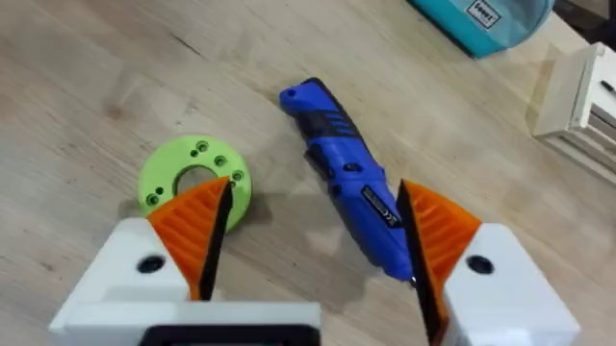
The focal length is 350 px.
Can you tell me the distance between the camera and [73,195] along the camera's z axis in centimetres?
28.1

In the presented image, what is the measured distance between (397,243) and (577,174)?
291 millimetres

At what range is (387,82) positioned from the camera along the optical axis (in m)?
0.367

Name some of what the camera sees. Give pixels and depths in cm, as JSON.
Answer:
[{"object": "blue screwdriver", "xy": [348, 173], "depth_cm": 30.0}]

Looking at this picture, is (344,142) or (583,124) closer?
(344,142)

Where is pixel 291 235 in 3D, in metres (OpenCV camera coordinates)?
(-0.019, 0.063, 0.327)

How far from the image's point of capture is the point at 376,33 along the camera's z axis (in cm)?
36.8

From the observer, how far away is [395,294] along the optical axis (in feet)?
1.148

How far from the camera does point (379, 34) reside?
369 mm

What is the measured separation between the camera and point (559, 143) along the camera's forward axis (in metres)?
0.408

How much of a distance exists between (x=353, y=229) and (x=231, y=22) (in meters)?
0.221

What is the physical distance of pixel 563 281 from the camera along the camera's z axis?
408 mm

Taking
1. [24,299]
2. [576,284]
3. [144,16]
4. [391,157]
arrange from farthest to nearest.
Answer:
[576,284], [391,157], [144,16], [24,299]

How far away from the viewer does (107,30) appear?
299 millimetres

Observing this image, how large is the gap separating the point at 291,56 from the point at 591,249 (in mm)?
421

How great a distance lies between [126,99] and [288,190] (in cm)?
16.0

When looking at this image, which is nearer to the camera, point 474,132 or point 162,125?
point 162,125

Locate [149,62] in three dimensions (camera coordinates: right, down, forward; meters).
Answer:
(-0.141, -0.092, 0.306)
